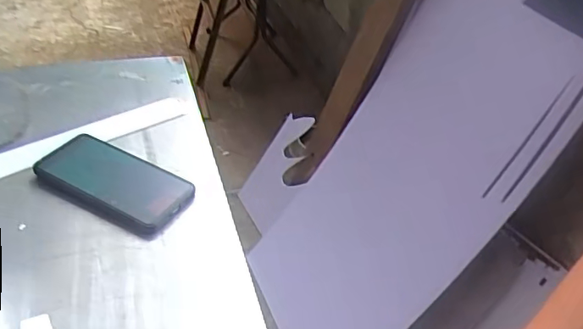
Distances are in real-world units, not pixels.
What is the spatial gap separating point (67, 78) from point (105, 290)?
37.3cm

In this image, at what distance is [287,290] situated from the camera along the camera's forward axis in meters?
1.533

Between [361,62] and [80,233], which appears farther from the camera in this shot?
[361,62]

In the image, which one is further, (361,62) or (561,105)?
(361,62)

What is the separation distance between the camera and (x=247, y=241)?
5.169 ft

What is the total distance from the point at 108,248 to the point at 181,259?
0.233 feet

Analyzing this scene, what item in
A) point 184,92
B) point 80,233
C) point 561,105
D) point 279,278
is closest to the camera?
point 80,233

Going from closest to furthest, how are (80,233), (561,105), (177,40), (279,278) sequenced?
(80,233)
(561,105)
(279,278)
(177,40)

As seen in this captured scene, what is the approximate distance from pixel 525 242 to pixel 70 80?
81.4cm

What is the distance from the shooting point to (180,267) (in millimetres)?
507

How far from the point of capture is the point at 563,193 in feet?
3.096

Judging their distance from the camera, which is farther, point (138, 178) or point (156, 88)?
point (156, 88)

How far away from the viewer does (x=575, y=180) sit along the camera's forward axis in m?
0.926

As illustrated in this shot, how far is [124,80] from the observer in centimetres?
76.7

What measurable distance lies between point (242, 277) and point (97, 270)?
131 millimetres

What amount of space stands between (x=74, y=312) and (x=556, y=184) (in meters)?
0.792

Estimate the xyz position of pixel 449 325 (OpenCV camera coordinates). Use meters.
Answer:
(0.321, 0.326, 1.113)

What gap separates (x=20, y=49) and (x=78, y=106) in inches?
75.01

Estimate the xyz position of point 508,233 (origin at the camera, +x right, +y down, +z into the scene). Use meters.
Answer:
(0.407, 0.130, 1.031)

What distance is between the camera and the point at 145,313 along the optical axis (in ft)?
1.535

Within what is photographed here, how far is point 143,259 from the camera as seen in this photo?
50.9cm

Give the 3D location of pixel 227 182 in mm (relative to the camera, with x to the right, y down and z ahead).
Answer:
(-206, 59, 1768)

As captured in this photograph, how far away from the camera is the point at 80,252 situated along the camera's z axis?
0.512 meters
